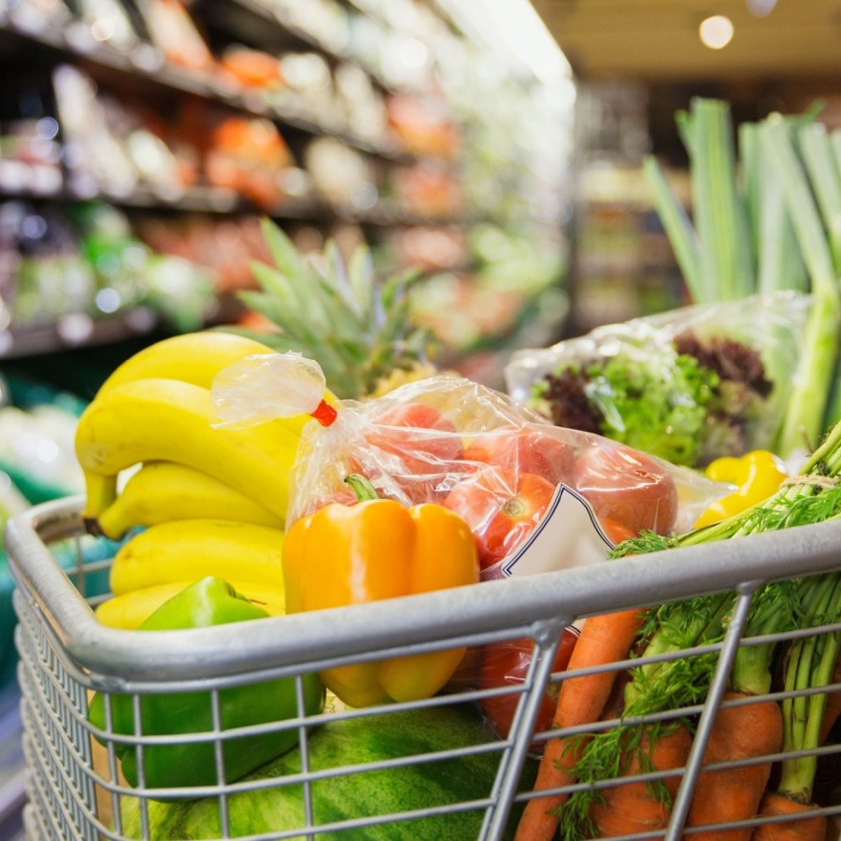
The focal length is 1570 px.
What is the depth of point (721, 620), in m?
0.683
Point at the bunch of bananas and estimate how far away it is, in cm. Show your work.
Location: (183, 479)
Edges: (168, 338), (198, 577)
Apparent size = √((198 - 168)² + (577 - 338)²) = 241 px
Real size ≈ 13.1 cm
Depth = focal length × real size / apparent size = 1570 × 13.1 / 241 = 85.3 cm
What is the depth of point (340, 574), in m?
0.696
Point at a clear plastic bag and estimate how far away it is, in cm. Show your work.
Location: (477, 480)
Edges: (218, 377), (679, 530)
Apparent size = √((679 - 218)² + (530 - 377)²) = 486 px
Real size ≈ 25.0 cm
Depth = focal length × real size / apparent size = 1570 × 25.0 / 486 = 80.8 cm
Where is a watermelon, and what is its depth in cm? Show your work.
Location: (355, 786)
Edges: (121, 825), (529, 768)
Apparent size = √((529 - 121)² + (825 - 768)²) = 412 px
Real size ≈ 18.9 cm
Depth = focal length × real size / apparent size = 1570 × 18.9 / 412 = 72.0 cm
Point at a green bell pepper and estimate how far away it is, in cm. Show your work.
Location: (196, 705)
Edges: (149, 786), (265, 612)
Apparent size = √((265 - 149)² + (786 - 612)²) = 209 px
Real size ≈ 9.4 cm
Depth = focal length × real size / apparent size = 1570 × 9.4 / 209 = 70.6 cm
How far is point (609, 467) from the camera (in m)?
0.820
